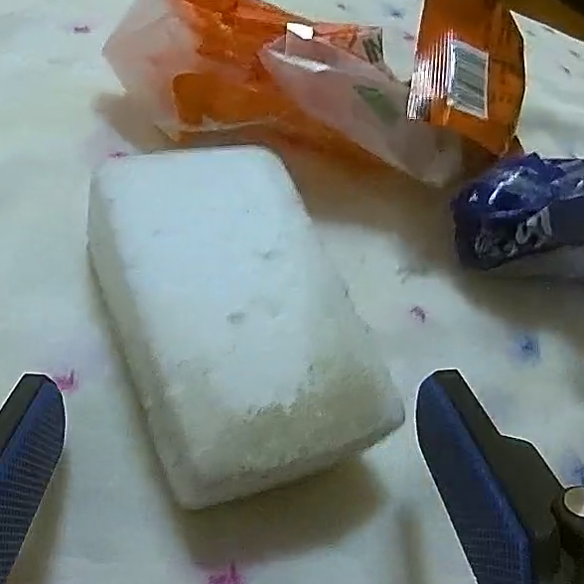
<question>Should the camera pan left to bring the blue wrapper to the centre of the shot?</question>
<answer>no</answer>
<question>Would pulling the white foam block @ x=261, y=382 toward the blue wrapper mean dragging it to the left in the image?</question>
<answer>no</answer>
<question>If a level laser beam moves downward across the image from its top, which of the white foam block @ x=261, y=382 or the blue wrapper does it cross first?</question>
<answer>the blue wrapper</answer>
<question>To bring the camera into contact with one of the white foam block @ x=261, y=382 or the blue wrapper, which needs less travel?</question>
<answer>the white foam block</answer>
